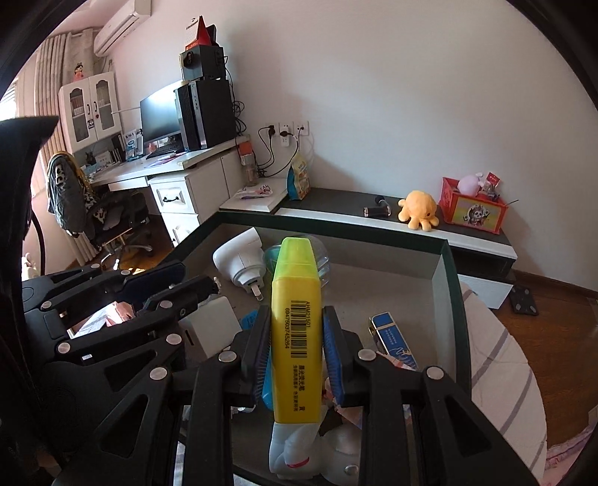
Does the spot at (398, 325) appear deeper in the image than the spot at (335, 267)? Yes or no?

No.

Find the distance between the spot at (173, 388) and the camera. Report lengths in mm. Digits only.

62

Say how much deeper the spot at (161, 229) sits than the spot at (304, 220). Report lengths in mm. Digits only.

1662

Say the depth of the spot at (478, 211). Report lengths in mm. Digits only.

798

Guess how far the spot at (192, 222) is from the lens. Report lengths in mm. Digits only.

1035

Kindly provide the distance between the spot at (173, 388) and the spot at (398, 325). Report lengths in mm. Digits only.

193

